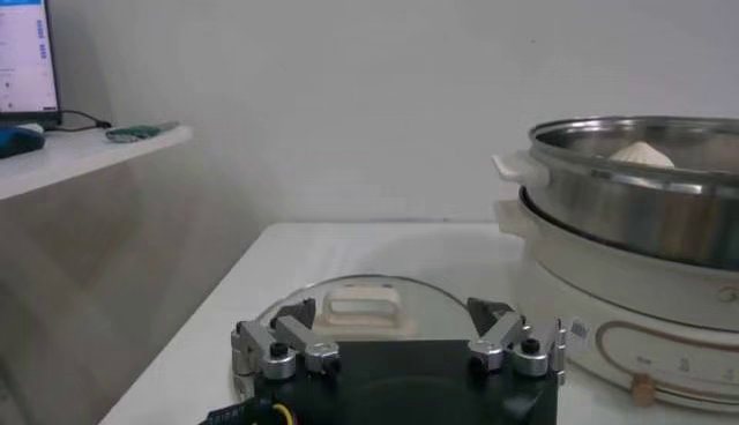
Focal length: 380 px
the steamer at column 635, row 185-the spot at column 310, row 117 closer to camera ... steamer at column 635, row 185
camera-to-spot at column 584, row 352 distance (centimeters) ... 36.5
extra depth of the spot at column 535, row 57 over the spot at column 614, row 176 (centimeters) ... 33.2
